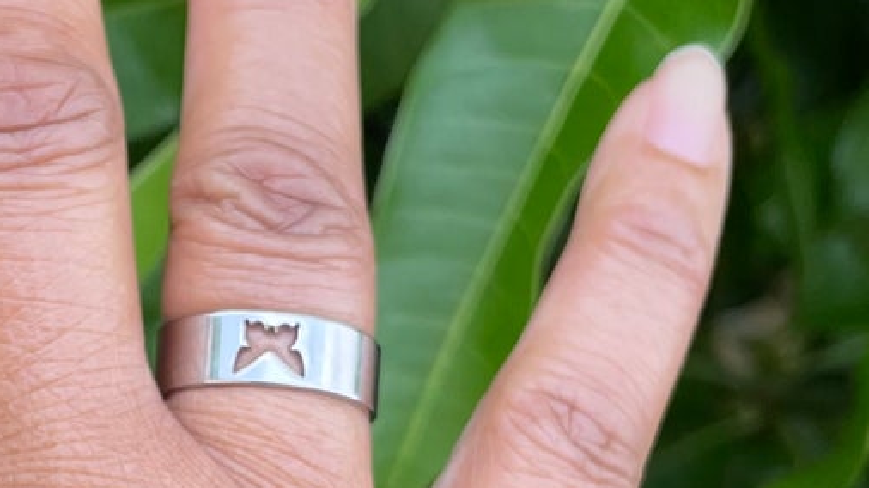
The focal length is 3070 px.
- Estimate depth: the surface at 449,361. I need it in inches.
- 11.9 inches
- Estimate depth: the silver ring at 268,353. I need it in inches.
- 10.9 inches
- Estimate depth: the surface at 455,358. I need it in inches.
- 11.9 inches
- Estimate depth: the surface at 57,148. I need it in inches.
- 10.5 inches
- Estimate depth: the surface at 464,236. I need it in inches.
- 11.8 inches
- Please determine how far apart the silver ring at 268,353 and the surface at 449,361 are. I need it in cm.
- 3.2 centimeters
